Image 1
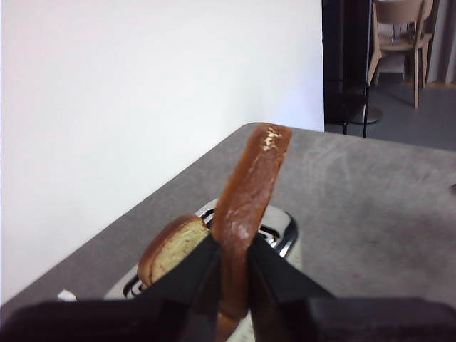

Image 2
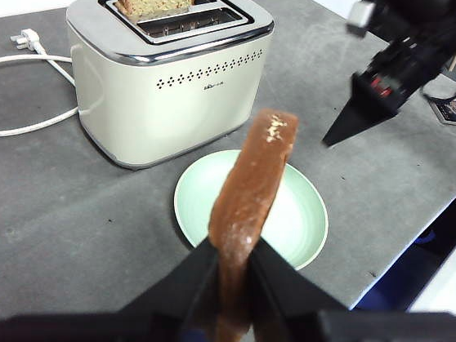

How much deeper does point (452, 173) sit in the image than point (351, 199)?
8.3 cm

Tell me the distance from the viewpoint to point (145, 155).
48.4 cm

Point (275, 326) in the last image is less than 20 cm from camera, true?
Yep

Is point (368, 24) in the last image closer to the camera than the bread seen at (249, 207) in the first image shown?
Nope

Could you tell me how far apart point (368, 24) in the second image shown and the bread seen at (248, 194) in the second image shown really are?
35.7 cm

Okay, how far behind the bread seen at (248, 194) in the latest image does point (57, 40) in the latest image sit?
58.7 cm

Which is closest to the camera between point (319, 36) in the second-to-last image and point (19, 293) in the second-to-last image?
Point (19, 293) in the second-to-last image

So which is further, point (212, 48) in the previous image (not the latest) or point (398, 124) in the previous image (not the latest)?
Point (398, 124) in the previous image (not the latest)

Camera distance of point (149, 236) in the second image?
44.5 cm

